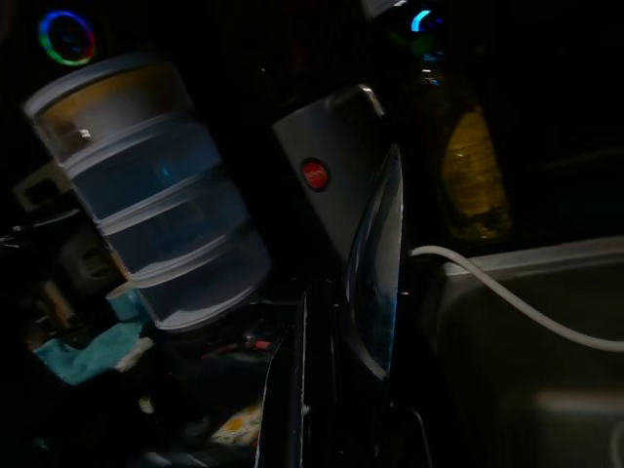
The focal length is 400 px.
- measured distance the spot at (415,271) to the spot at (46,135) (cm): 54
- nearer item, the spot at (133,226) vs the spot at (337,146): spot at (337,146)
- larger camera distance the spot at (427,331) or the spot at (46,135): spot at (46,135)
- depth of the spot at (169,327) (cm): 60
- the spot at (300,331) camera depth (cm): 8
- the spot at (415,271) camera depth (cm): 50
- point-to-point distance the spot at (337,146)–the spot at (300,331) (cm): 42
